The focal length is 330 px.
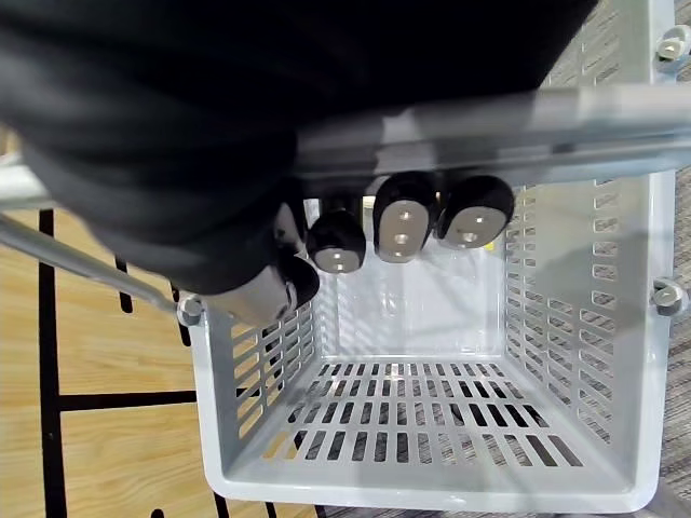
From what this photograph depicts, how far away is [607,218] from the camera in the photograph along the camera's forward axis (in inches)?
7.94

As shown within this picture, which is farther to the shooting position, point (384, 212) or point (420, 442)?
point (420, 442)

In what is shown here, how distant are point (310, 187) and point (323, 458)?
0.215 meters

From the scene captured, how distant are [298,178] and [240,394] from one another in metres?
0.215

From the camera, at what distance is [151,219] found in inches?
2.08

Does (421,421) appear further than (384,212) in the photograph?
Yes

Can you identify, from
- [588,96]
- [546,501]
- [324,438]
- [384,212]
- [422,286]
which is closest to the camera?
[588,96]

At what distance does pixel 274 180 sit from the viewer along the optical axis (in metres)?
0.063

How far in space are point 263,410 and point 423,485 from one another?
136 mm

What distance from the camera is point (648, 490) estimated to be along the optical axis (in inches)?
7.12

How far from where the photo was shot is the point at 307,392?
31.8cm

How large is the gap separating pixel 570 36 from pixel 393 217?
4.6cm

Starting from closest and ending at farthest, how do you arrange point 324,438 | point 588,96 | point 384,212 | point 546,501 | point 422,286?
1. point 588,96
2. point 384,212
3. point 546,501
4. point 324,438
5. point 422,286

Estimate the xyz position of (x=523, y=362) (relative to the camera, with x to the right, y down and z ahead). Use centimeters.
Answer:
(18.1, 8.7, 31.6)

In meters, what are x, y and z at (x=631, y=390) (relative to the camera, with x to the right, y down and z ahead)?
(0.171, 0.068, 0.187)

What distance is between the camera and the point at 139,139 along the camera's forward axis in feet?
0.143

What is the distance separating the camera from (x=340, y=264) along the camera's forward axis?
0.102m

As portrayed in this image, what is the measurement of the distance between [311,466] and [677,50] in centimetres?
30.0

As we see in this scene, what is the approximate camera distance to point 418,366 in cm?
36.1

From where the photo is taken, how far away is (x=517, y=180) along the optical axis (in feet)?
0.287

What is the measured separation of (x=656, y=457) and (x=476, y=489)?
10.1 cm

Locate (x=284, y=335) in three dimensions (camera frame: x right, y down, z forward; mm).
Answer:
(-50, 60, 309)

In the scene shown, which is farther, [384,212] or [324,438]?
[324,438]
